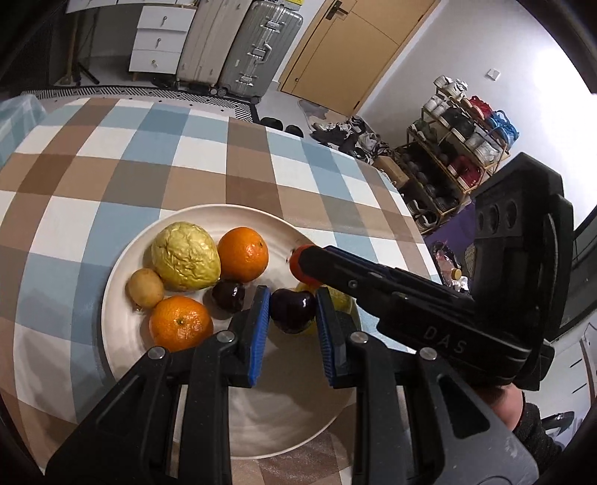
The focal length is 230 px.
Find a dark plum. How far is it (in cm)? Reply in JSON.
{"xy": [229, 296], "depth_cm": 15.1}
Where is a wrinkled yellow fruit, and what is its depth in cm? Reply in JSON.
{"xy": [185, 255], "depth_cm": 13.0}
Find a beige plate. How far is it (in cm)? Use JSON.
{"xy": [123, 336], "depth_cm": 10.6}
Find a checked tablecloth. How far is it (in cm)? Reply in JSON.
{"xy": [186, 160], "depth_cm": 23.8}
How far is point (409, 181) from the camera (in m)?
1.485
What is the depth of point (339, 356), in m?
0.072
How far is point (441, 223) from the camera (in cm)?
133.0
